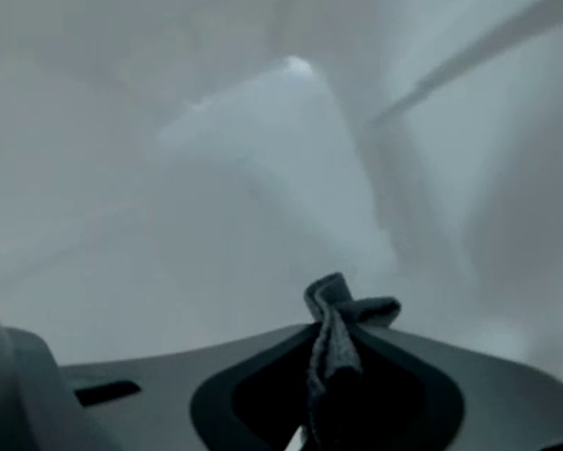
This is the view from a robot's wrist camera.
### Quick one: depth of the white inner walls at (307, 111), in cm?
about 13.8 cm

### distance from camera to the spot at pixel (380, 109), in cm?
about 12.9 cm

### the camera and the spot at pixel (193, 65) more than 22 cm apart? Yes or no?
no

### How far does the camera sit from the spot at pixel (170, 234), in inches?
about 6.4 in

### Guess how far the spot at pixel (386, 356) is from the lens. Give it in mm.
about 66 mm

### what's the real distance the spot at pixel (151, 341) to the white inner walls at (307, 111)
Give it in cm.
about 24.4 cm

